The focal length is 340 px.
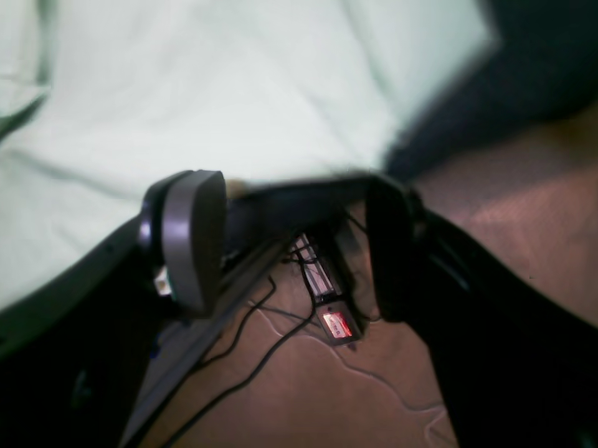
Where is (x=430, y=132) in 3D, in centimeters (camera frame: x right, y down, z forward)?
(5.2, -3.6, 13.7)

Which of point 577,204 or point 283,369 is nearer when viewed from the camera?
point 577,204

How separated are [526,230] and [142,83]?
87.4cm

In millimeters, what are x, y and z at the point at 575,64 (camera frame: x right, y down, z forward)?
(96, -55, 119)

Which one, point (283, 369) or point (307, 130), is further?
point (283, 369)

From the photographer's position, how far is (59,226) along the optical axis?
0.673 ft

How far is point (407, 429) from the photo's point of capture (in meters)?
1.042

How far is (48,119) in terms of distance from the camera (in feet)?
0.608

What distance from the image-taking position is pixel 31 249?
21.3cm

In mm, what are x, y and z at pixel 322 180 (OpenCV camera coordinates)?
(10, -20, 154)

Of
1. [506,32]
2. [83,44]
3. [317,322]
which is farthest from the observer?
[317,322]

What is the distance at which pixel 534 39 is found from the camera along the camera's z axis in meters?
0.119

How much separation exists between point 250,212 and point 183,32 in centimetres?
8.6

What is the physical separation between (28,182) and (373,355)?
97.8 cm

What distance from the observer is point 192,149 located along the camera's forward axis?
0.167 m

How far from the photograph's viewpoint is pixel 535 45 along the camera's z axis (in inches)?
4.72

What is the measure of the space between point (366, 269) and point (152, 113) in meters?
0.836

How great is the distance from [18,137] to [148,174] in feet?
0.300

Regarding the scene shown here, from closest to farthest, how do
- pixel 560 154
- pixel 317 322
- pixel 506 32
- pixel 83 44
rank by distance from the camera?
pixel 506 32 → pixel 83 44 → pixel 560 154 → pixel 317 322

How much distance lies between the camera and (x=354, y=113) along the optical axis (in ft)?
0.467

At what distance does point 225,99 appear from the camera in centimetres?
15.6

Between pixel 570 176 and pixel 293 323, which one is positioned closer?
pixel 570 176

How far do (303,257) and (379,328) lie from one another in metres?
0.309
